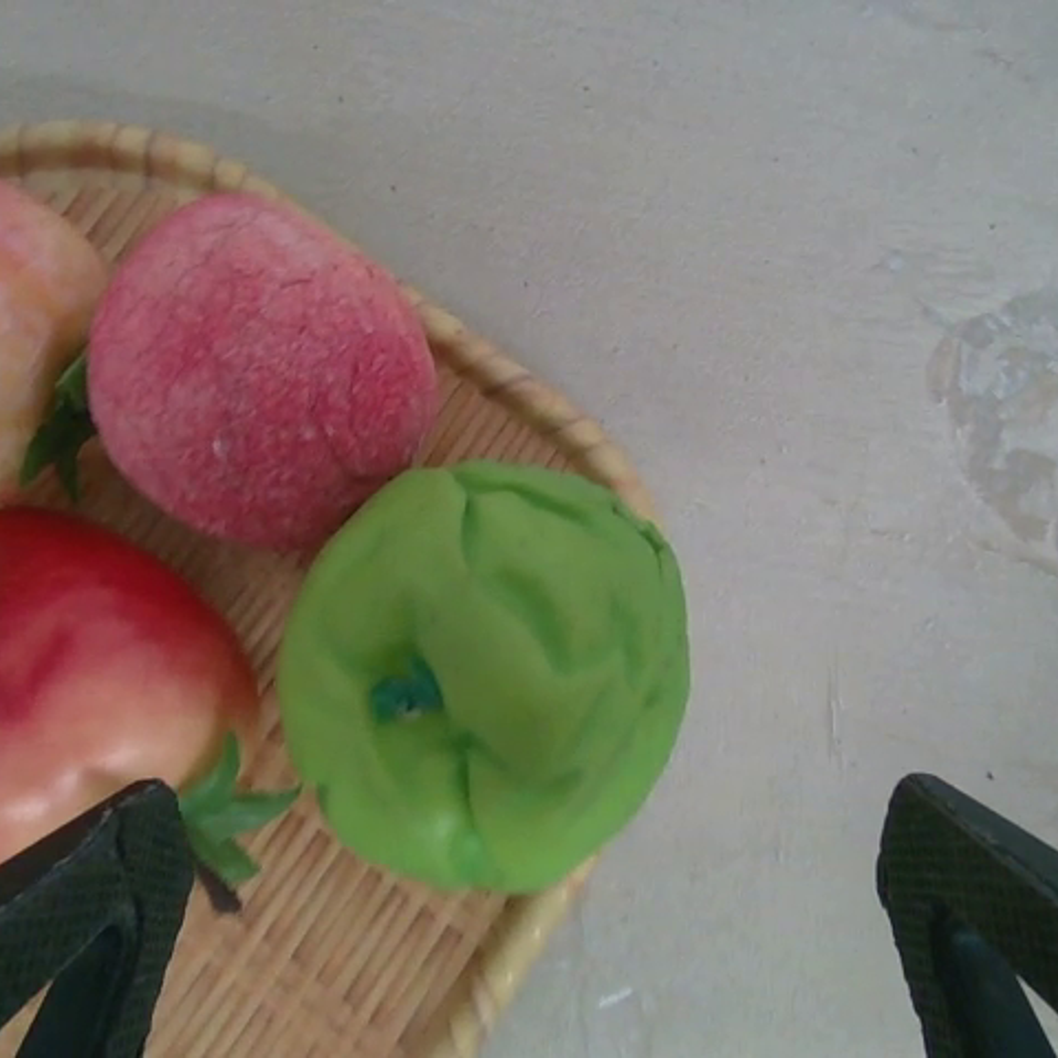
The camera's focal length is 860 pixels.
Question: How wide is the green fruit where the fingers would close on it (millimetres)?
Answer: 65

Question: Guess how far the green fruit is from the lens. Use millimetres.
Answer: 121

